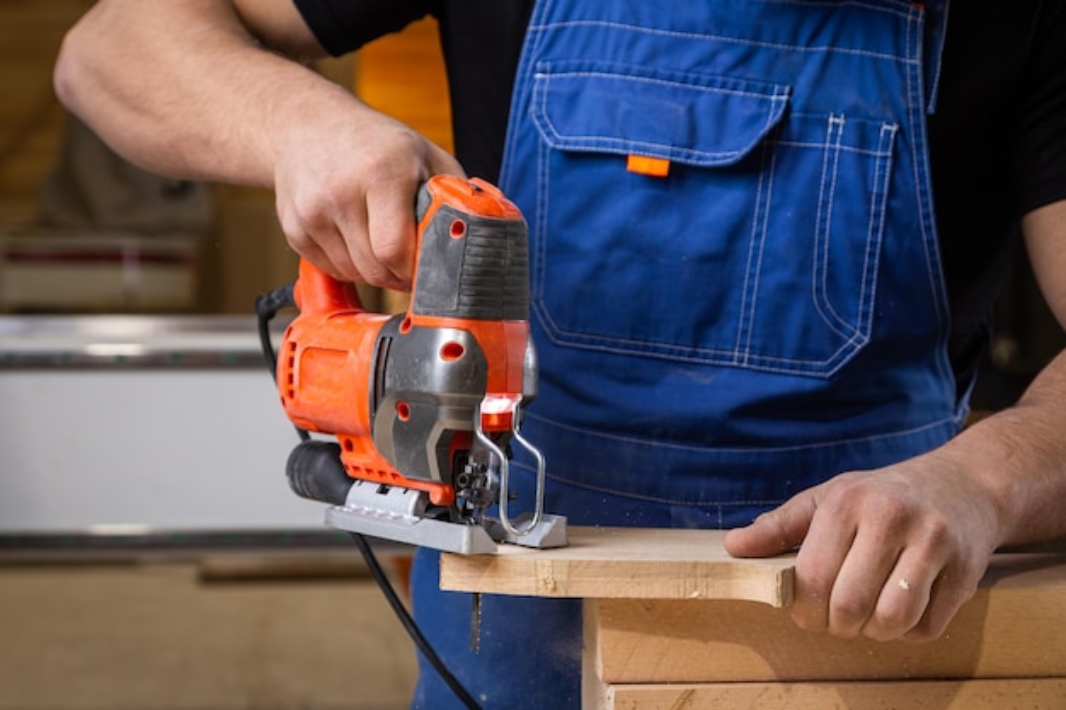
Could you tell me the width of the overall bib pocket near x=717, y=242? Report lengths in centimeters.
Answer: 22.3 centimeters
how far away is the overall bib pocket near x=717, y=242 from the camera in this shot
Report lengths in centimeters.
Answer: 129.2 centimeters
